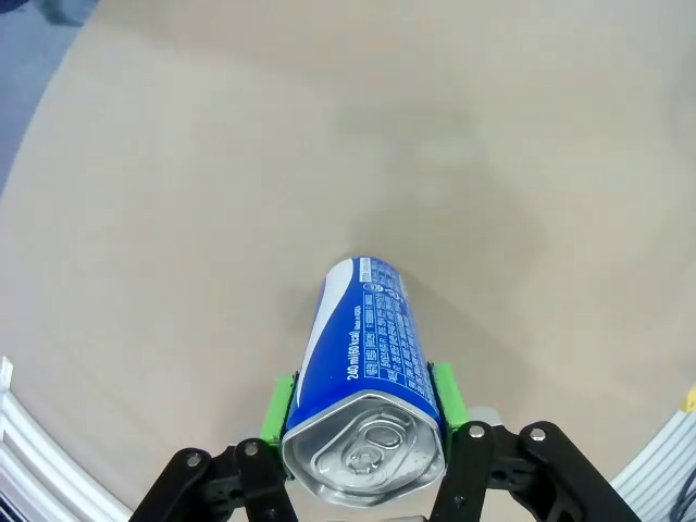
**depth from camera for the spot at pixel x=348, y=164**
23.1 centimetres.

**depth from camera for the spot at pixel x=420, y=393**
10.8 centimetres.

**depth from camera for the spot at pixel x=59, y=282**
26.8 centimetres.

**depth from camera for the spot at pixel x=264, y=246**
24.5 centimetres.

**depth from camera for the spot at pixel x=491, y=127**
21.9 centimetres.

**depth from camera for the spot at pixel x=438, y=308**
24.2 centimetres.

